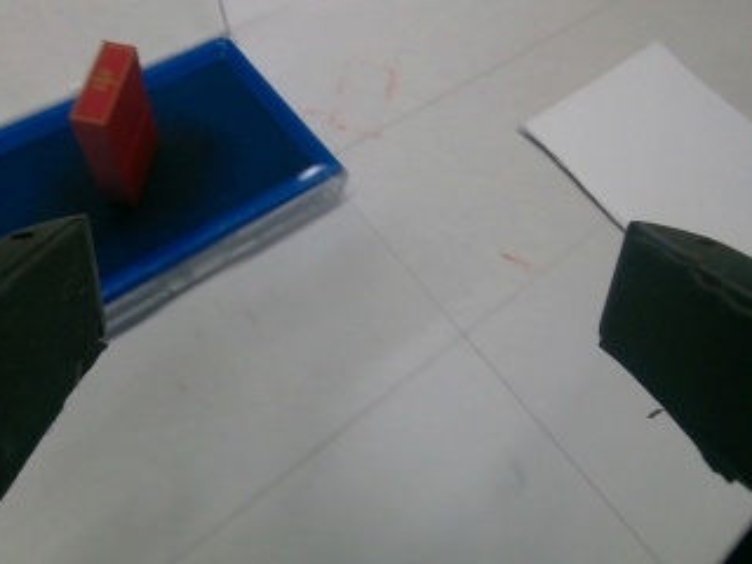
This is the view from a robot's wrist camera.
Operator: camera to the small red block distance pls
1: 0.22 metres
2: 0.15 metres
Robot: 2
Operator: Actual length of the small red block, please.
1: 0.05 metres
2: 0.02 metres
3: 0.09 metres
Robot: 1
